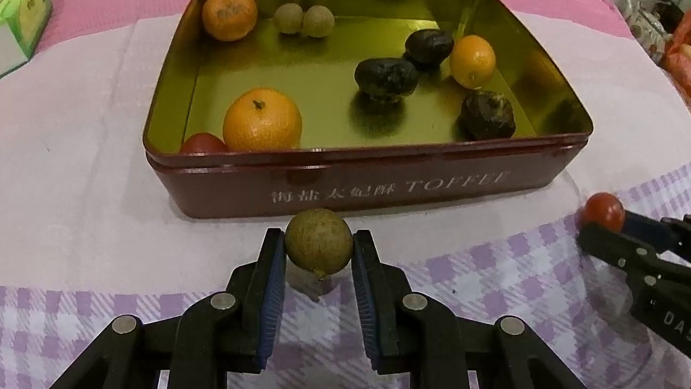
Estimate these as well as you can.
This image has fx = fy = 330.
Operator: Straight-line distance, the tray at (358,156) to the small olive-green fruit at (319,243) in centimeters?
Robot: Close to 3.7 cm.
Operator: will need to grip the small olive-green fruit at (319,243), how wide is it
Answer in centimeters.
Robot: Close to 2.5 cm.
